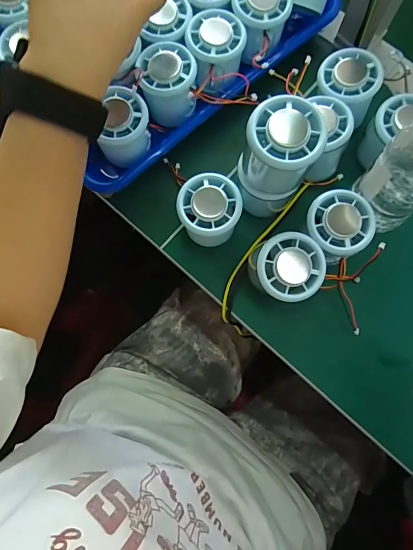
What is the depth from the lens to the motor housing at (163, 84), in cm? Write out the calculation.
Opposite edges: (167, 41), (167, 128)
Actual span parallel to the image plane ≈ 8.5 cm
Span in the image = 128 − 41 = 87 px
Focal length ≈ 370 px
Depth = focal length × actual span ÷ span in the image = 370 × 8.5 ÷ 87 = 36.1 cm
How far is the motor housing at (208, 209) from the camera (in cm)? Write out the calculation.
Opposite edges: (208, 172), (208, 247)
Actual span parallel to the image plane ≈ 7.1 cm
Span in the image = 247 − 172 = 75 px
Depth = focal length × actual span ÷ span in the image = 370 × 7.1 ÷ 75 = 35.0 cm
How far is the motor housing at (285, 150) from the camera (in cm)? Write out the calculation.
Opposite edges: (285, 94), (285, 193)
Actual span parallel to the image plane ≈ 7.8 cm
Span in the image = 193 − 94 = 99 px
Depth = focal length × actual span ÷ span in the image = 370 × 7.8 ÷ 99 = 29.2 cm
